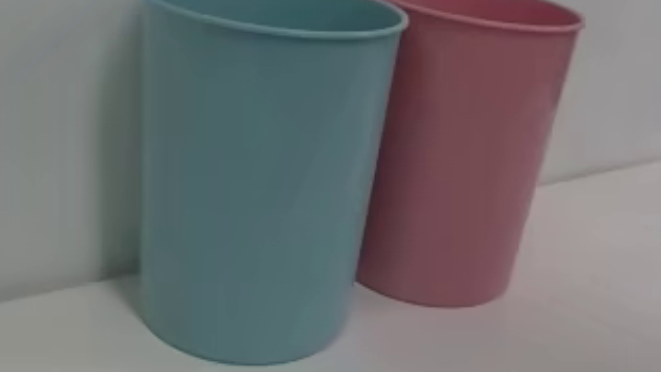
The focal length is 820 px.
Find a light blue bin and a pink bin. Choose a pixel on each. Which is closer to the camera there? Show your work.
Light blue bin: pixel (258, 134), depth: about 46.8 cm
Pink bin: pixel (475, 97), depth: about 56.5 cm
Depths: 46.8 < 56.5
Closer: light blue bin
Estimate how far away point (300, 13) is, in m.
0.587
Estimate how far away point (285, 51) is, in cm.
44.5
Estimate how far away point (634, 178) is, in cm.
95.8
